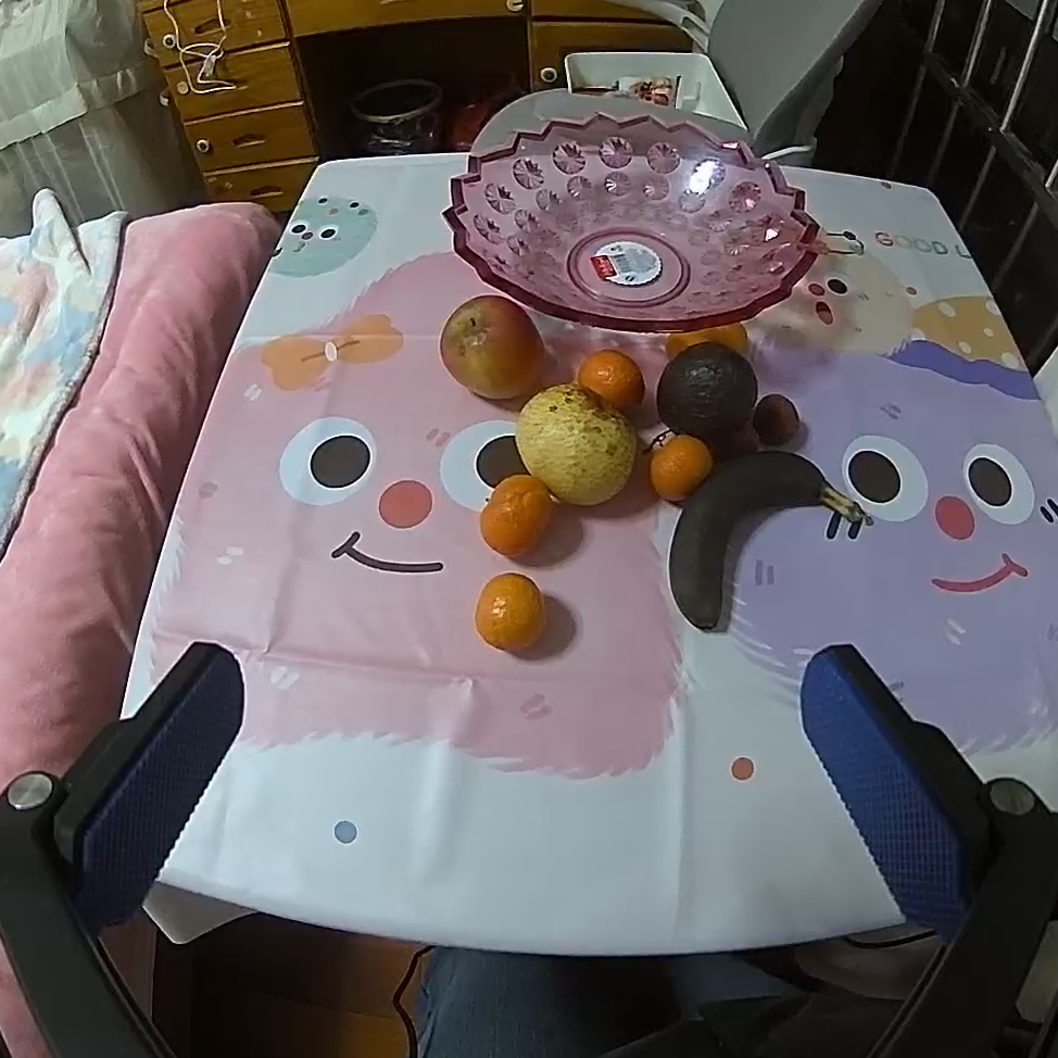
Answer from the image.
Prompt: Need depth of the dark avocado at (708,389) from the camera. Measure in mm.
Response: The depth is 363 millimetres.

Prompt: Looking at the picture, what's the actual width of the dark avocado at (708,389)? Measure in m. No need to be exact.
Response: I'd put it at 0.06 metres.

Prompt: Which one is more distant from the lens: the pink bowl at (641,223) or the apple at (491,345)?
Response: It's the pink bowl.

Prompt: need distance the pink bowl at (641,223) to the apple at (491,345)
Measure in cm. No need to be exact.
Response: ~22 centimetres

